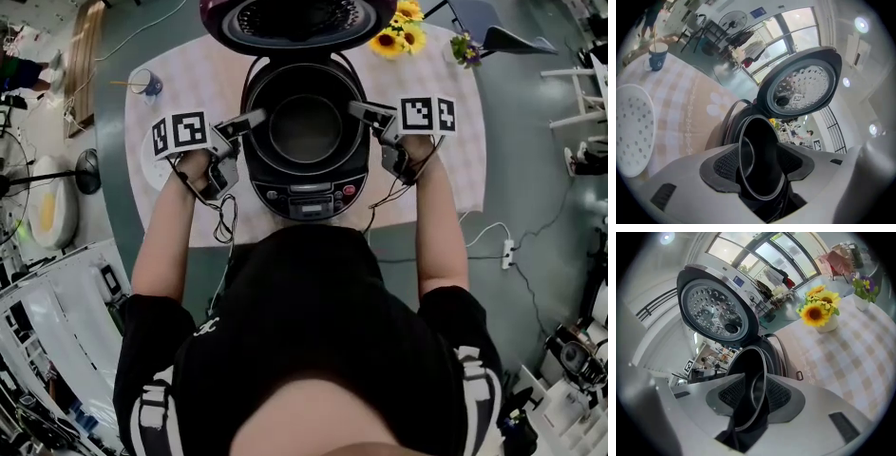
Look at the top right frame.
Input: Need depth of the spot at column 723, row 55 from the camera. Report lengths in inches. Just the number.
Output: 69.0
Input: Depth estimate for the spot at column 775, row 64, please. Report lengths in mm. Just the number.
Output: 2842
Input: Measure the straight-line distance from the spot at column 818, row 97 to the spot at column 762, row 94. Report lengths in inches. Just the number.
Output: 8.2
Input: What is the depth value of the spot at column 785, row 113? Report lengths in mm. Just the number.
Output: 264
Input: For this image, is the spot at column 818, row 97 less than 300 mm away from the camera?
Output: yes
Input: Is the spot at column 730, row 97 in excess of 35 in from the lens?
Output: no
